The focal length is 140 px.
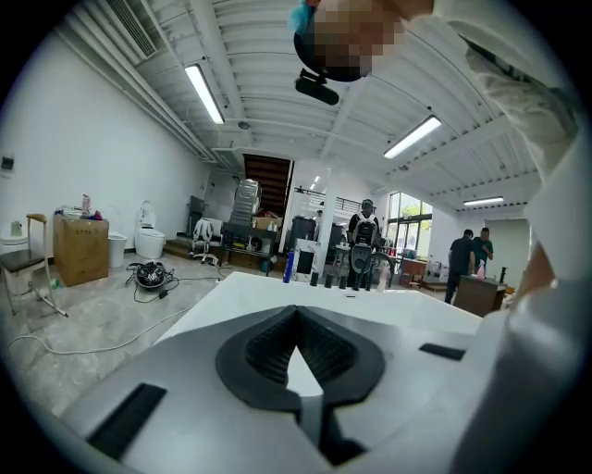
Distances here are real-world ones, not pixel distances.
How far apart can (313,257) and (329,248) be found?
925 mm

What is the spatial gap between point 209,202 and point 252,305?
16.253 ft

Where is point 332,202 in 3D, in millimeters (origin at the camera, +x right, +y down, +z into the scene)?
(895, -796, 3191)

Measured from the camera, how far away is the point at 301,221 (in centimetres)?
337.9

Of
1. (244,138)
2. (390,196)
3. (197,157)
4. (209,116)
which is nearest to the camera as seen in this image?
(209,116)

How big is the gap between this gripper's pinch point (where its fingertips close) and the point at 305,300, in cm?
74.3

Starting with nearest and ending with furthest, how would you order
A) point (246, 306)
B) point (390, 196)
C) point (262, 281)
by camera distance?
point (246, 306) < point (262, 281) < point (390, 196)

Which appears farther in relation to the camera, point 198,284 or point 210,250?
point 210,250

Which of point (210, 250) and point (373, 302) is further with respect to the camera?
point (210, 250)

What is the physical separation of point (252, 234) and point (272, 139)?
2226 mm

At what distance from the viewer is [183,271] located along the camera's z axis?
185.6 cm

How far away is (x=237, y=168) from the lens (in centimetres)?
422.0

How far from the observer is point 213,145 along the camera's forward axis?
3067 millimetres

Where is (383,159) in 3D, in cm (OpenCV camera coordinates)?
(207.1, -178.2, 270.4)

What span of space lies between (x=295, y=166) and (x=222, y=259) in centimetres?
286.6

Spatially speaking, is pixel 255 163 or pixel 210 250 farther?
pixel 255 163

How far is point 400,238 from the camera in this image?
5969mm

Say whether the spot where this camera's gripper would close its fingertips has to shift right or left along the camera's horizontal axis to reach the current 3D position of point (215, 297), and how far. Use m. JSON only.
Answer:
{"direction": "left", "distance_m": 0.337}

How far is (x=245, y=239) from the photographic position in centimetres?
313.7

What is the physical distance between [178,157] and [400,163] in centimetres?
522.3

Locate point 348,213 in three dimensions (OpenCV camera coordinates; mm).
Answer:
(2786, -1172, 6952)

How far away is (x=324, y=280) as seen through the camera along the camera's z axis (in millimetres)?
3041

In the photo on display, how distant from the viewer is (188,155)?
9.029 ft

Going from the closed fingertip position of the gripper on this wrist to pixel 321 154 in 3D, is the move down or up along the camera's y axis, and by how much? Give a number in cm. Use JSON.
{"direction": "up", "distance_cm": 190.5}

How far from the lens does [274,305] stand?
2.401 ft

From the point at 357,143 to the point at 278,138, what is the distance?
1701mm

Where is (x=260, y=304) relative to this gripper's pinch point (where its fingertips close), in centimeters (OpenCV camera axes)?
(-19.9, 32.8, 61.2)
